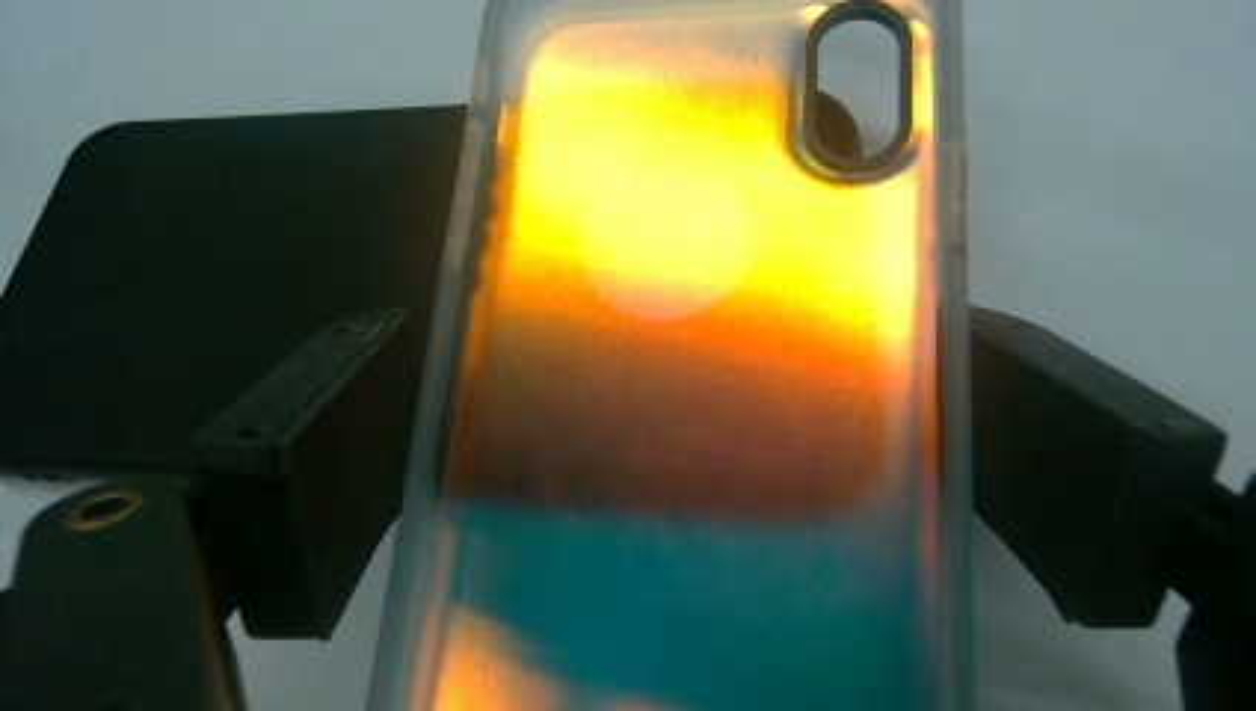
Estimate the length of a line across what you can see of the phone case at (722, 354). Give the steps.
Real size ~ 7.0 cm
Opposite edges: (431, 354), (964, 354)
Apparent size = 964 - 431 = 533 px
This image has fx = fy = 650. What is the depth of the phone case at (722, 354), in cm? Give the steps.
Depth = focal length * real size / apparent size = 650 * 7.0 / 533 = 8.5 cm
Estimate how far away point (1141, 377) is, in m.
0.098
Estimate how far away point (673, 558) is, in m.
0.078
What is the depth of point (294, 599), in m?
0.067
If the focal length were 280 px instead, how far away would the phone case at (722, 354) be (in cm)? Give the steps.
Depth = focal length * real size / apparent size = 280 * 7.0 / 533 = 3.7 cm
